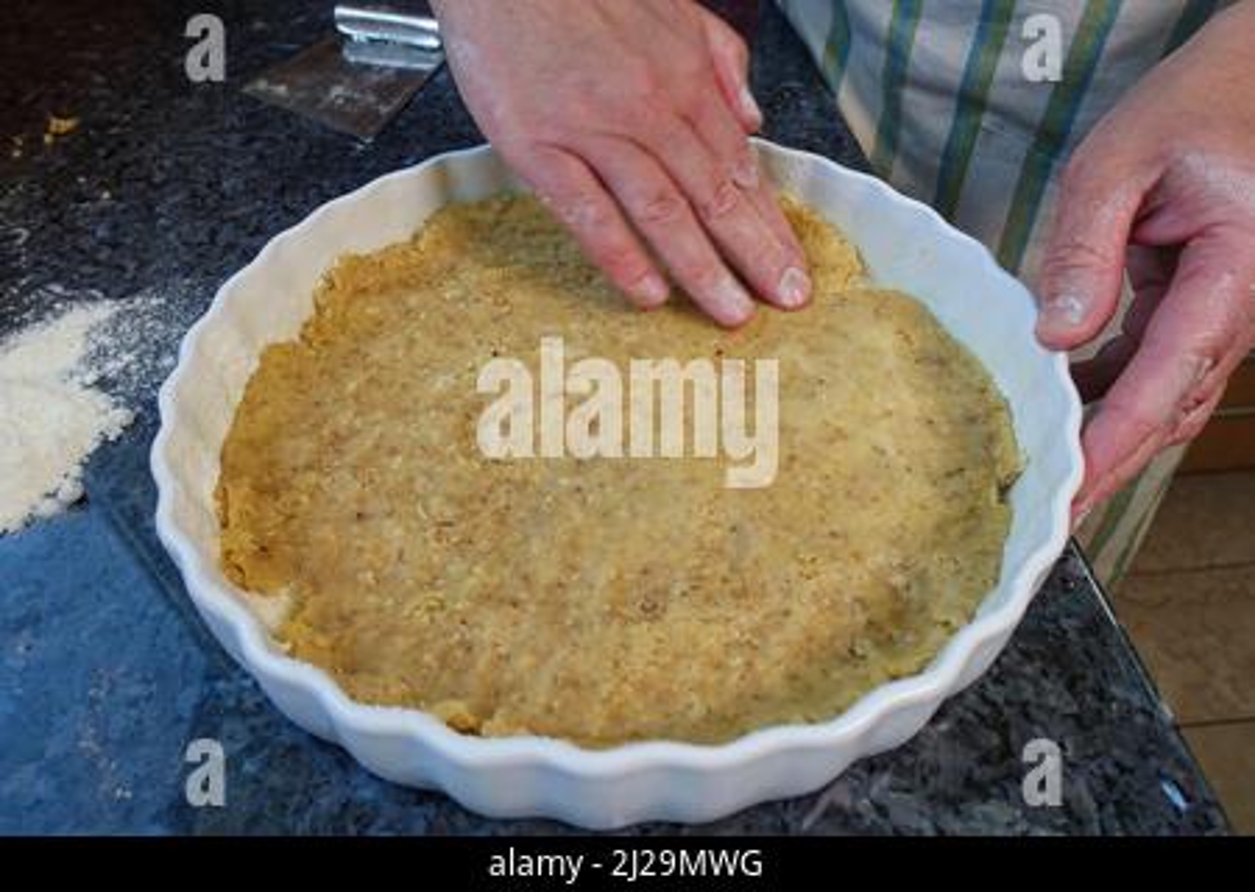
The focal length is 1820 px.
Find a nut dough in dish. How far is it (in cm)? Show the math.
Pixel: (603, 531)
Edges: (224, 475), (1005, 519)
Span in pixels = √((1005 − 224)² + (519 − 475)²) = 782 px
Actual span ≈ 24.7 cm
Distance = focal length × actual span ÷ span in pixels = 1820 × 24.7 ÷ 782 = 57.5 cm
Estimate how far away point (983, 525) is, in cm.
57.5
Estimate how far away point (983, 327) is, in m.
0.63
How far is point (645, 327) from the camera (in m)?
0.64
